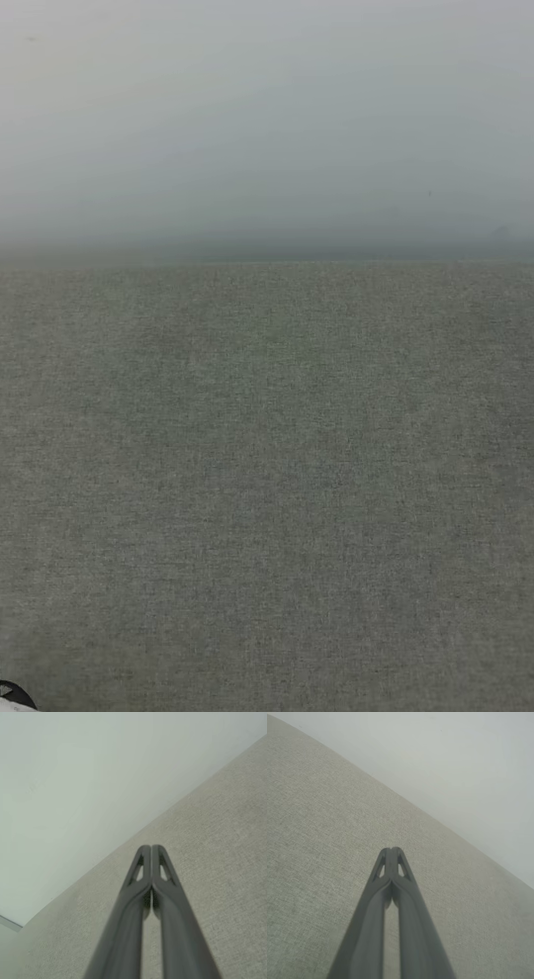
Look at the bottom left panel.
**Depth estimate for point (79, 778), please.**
~657 mm

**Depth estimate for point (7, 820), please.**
~766 mm

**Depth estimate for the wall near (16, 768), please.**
~658 mm

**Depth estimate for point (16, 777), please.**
~675 mm

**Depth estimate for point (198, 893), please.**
~243 mm

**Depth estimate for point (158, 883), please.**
~77 mm

